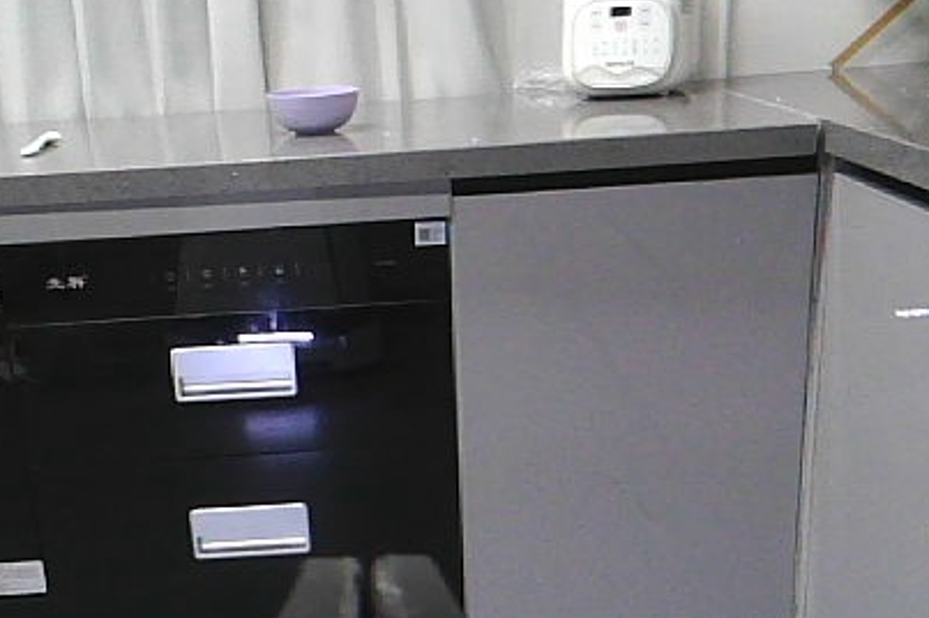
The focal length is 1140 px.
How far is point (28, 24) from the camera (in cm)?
197.9
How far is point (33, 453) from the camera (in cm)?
155.5
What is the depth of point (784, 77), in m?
1.883
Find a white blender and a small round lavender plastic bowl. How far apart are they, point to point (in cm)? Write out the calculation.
White blender: pixel (630, 40), depth ~ 171.7 cm
Small round lavender plastic bowl: pixel (321, 109), depth ~ 157.3 cm
Gap across the image ~ 47.6 cm
Depth gap = 171.7 - 157.3 = 14.4 cm
Distance = sqrt(gap across the image**2 + depth gap**2) = sqrt(47.6**2 + 14.4**2) = 49.7 cm
